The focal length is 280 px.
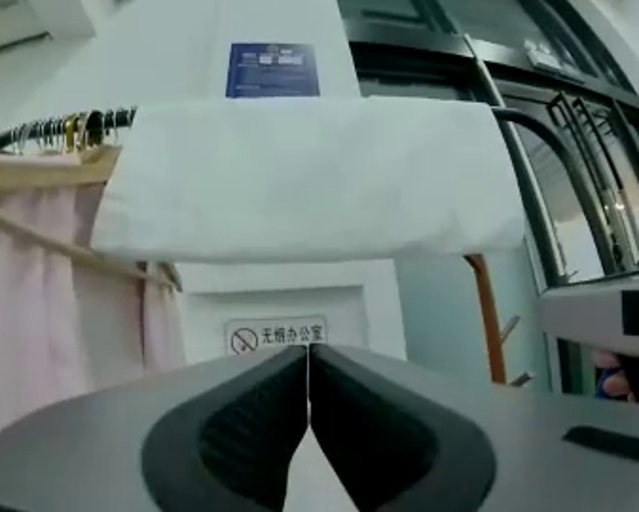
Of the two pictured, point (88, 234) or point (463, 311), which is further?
point (463, 311)

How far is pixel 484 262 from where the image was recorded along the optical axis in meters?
0.646

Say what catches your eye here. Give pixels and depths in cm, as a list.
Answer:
- broad white sheet [310, 182]: 30.6 cm

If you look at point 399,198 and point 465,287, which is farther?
point 465,287

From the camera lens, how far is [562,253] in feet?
3.930

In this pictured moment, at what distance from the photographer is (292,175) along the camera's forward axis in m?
0.305

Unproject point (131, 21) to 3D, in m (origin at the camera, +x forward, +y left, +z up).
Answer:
(0.828, 0.810, 0.968)

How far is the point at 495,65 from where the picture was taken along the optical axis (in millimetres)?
1380

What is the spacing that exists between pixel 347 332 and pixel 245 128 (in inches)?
22.36

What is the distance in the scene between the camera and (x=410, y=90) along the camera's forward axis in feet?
4.696

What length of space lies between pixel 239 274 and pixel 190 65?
0.749m

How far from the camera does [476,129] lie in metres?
0.357

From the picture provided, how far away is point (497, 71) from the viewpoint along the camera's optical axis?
1.417 meters

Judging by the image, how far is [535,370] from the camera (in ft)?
3.850

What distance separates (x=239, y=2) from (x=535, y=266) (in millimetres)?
1860

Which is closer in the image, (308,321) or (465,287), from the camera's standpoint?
(308,321)

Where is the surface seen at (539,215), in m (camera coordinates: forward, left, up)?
(1.253, -1.121, 0.170)

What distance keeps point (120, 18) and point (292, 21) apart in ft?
2.614
